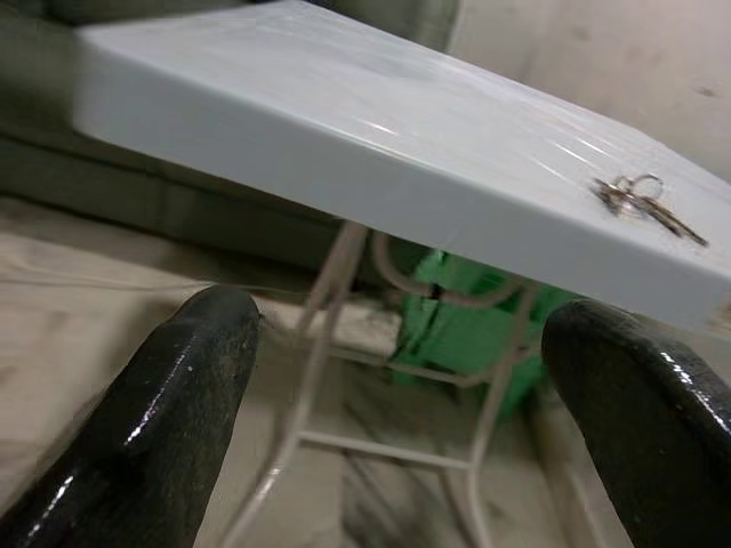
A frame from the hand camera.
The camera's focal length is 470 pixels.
**Question:** Camera-to-point x=464, y=297 range in inches?
**Answer:** 31.0

**Question:** Work out how far point x=698, y=430 is from the camera's viewpoint. Give it in inches.
**Answer:** 2.4

**Question:** Please report the distance between the lens and point x=24, y=373. Give it in inches.
**Answer:** 33.2

